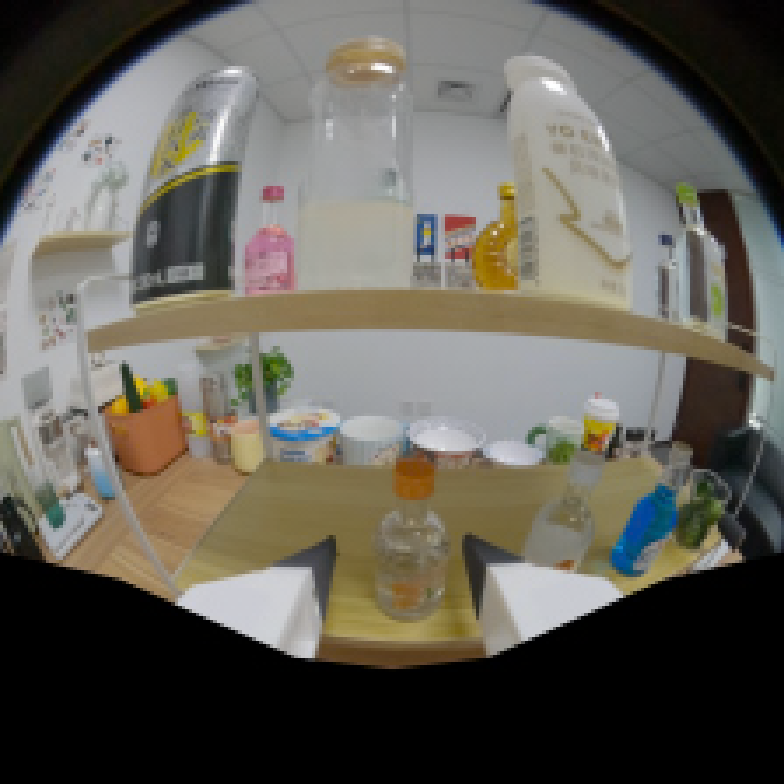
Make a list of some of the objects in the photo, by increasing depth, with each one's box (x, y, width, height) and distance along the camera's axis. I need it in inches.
- clear glass bottle: [522, 452, 84, 118], 4.9 in
- clear glass bottle: [374, 458, 78, 162], 5.0 in
- yellow bottle: [472, 182, 46, 108], 7.4 in
- pink bottle: [245, 186, 49, 108], 7.5 in
- orange basket: [105, 396, 81, 80], 18.4 in
- white mug: [340, 416, 62, 50], 20.3 in
- white bowl: [406, 416, 80, 53], 22.1 in
- white bowl: [483, 441, 63, 28], 22.7 in
- green potted plant: [231, 346, 63, 67], 50.6 in

